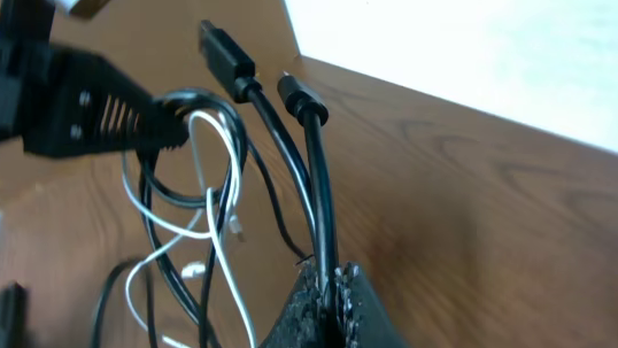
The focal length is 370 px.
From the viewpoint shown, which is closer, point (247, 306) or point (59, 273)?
point (247, 306)

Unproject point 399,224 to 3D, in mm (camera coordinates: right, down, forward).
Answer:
(117, 65, 477)

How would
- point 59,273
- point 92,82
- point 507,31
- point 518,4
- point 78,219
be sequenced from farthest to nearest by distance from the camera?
1. point 78,219
2. point 59,273
3. point 507,31
4. point 518,4
5. point 92,82

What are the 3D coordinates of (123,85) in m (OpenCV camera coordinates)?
(-0.115, -0.055, 0.234)

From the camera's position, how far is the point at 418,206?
49.0 cm

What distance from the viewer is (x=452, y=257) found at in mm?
416

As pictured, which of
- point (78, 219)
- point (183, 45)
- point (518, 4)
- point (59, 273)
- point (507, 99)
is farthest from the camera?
point (183, 45)

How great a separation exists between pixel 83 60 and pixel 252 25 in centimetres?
81.5

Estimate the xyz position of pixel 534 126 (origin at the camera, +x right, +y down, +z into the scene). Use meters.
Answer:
(0.340, -0.071, 0.540)

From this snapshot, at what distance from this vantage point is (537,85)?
501 millimetres

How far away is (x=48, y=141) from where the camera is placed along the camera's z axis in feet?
0.73

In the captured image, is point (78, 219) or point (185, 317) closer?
point (185, 317)

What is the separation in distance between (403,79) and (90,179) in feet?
2.29

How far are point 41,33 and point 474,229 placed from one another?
441mm

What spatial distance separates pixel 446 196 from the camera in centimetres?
48.8

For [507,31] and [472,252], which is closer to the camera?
[472,252]

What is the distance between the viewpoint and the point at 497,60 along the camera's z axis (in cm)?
53.3

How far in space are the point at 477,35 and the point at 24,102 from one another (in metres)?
0.55

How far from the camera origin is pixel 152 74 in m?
0.89

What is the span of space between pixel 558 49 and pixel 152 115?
481 millimetres

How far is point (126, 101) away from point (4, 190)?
82.7 cm

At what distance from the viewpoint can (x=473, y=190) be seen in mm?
482

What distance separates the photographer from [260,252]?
1.679 ft
